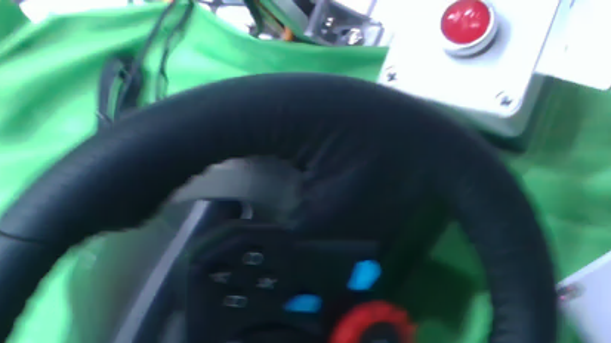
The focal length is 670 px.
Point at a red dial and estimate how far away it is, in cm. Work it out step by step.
Location: (373, 315)
Edges: (330, 342), (413, 342)
Size in the image = 413 − 330 = 83 px
Real size ≈ 3.8 cm
Distance = focal length × real size / size in the image = 670 × 3.8 / 83 = 30.7 cm
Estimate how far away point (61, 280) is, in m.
0.55
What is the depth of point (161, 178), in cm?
23.5
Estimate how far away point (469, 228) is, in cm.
27.9
